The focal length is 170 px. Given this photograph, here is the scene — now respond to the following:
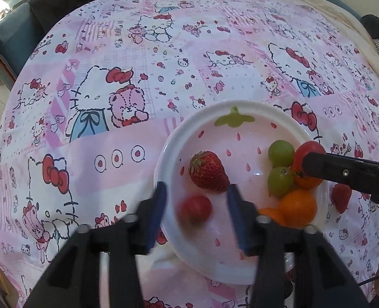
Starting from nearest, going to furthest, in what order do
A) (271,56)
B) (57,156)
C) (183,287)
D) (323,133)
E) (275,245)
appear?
(275,245), (183,287), (57,156), (323,133), (271,56)

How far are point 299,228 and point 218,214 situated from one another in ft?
0.302

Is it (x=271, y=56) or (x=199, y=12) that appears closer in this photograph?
(x=271, y=56)

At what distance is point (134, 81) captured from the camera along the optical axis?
0.191m

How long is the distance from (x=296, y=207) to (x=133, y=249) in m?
0.145

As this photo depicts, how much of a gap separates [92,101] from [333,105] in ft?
1.214

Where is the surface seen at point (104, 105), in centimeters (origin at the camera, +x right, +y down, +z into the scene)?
(-9.9, -5.4, 16.7)

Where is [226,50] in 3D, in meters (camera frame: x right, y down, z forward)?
(0.061, -0.174, 0.235)

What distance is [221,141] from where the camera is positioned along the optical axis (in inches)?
7.25

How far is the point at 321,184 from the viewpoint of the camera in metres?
0.150

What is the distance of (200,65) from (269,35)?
20.2 cm

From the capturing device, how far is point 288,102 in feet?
0.616

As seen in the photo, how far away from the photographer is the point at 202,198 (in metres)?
0.143

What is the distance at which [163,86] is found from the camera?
7.65 inches

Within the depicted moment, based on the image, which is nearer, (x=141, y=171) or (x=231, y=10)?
(x=141, y=171)

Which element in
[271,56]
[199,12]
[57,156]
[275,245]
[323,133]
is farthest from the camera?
[199,12]

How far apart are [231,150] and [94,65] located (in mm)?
242

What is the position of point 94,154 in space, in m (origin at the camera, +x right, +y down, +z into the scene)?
(-0.102, 0.001, 0.156)

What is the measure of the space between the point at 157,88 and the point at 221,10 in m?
0.314

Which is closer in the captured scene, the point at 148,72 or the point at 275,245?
the point at 275,245

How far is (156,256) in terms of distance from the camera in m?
0.130

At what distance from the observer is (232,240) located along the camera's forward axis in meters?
0.147

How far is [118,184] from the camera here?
0.154 metres
